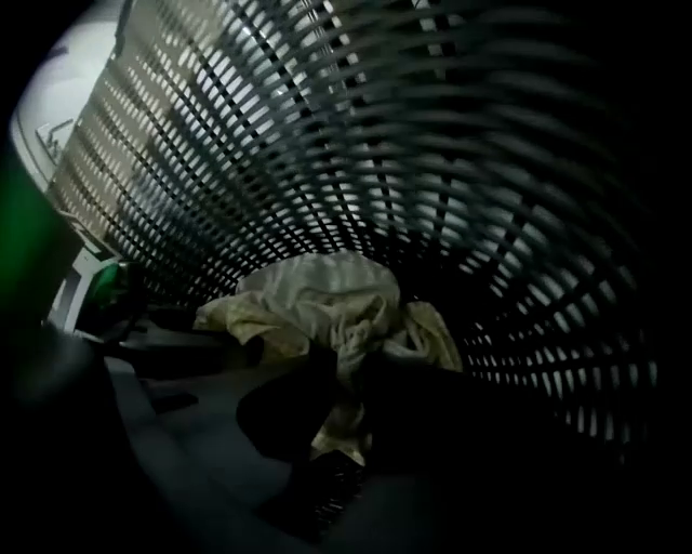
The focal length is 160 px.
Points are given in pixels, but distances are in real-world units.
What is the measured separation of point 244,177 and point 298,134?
0.212ft

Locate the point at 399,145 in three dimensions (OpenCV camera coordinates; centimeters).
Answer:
(2.1, -6.1, 6.3)

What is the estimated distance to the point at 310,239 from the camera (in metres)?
0.17

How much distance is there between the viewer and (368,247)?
0.15 meters

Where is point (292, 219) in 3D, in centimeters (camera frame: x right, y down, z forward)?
(-5.9, -5.3, 14.5)

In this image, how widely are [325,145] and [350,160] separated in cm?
1.7

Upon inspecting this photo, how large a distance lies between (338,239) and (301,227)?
40mm

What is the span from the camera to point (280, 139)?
0.08 metres

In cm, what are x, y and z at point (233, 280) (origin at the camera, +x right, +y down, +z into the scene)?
(-14.6, 0.8, 16.9)

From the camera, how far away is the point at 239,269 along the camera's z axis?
0.548 feet

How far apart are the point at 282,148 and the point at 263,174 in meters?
0.03

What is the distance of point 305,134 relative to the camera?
0.07 meters

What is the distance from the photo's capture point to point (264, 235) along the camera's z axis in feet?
0.51

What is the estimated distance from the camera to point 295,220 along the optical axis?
0.479 ft

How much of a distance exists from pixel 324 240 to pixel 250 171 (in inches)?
3.62

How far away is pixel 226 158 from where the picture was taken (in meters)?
0.09

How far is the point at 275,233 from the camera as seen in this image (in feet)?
0.52
